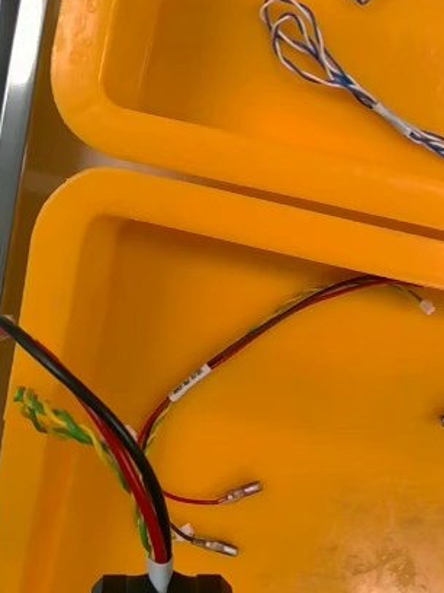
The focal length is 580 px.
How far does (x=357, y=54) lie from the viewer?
0.773ft

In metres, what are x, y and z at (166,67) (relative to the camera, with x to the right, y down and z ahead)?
(-0.023, -0.093, 0.234)

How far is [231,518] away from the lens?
0.898 ft

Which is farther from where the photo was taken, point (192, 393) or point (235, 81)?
point (192, 393)

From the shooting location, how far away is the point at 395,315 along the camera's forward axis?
0.258 m

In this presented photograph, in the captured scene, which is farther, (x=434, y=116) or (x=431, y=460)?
(x=431, y=460)

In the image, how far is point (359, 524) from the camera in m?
0.277

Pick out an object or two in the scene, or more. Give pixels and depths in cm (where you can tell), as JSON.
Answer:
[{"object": "thin red-and-black cable", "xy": [121, 421]}, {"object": "white-lined metal tray", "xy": [12, 139], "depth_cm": 21.0}]

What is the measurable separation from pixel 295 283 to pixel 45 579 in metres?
0.188

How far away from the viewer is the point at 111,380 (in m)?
0.259

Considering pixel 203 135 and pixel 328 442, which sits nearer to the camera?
pixel 203 135

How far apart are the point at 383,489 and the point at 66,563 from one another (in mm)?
160

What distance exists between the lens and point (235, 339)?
257 mm

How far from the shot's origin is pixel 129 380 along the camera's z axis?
0.259 meters

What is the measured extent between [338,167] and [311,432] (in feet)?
0.436

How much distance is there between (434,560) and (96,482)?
168 millimetres

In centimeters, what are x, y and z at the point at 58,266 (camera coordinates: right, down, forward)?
(-5.3, -1.0, 18.3)

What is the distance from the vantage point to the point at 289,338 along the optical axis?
0.846 ft
